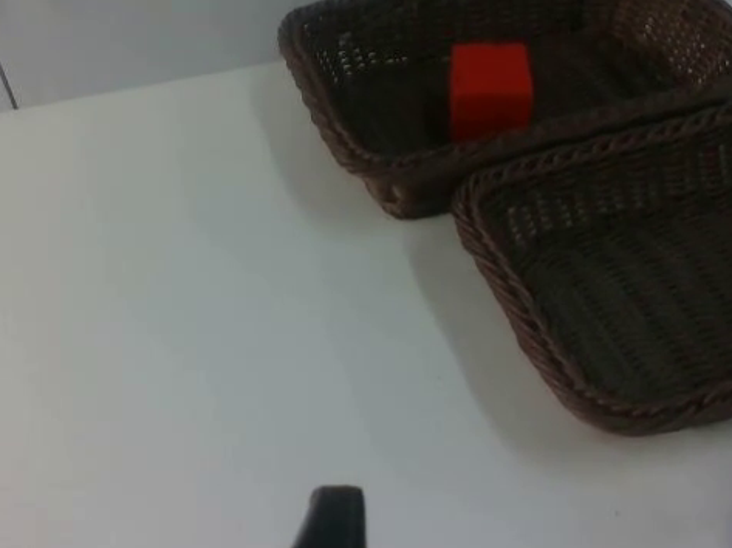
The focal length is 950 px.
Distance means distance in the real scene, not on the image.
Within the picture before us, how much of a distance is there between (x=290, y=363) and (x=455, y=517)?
134mm

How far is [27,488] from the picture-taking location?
0.500m

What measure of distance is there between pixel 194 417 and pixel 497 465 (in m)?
0.169

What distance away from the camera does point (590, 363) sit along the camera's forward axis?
0.526 meters

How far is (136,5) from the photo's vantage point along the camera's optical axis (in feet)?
2.269

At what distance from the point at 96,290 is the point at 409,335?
0.201 metres

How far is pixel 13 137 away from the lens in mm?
702

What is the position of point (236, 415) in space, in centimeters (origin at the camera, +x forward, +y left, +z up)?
(52.8, 7.3, -7.9)

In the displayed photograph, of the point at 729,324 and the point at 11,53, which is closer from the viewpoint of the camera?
the point at 729,324

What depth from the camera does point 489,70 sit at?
0.619m

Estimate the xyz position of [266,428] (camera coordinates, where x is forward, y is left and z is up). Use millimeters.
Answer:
(521, 55, -85)

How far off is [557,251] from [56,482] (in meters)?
0.319

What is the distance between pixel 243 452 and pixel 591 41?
16.46 inches

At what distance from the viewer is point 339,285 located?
59.2cm

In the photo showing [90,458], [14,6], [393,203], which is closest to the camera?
[90,458]

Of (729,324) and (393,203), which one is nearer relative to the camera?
(729,324)

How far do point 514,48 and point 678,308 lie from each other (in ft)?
0.666

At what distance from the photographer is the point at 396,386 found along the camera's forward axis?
1.766ft

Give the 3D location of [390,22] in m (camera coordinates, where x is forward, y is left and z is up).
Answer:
(0.691, -0.018, 0.181)

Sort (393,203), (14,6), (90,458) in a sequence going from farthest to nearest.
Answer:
(14,6)
(393,203)
(90,458)

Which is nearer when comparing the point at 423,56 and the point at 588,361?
the point at 588,361

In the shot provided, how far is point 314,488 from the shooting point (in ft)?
1.623

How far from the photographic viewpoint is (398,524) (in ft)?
1.576
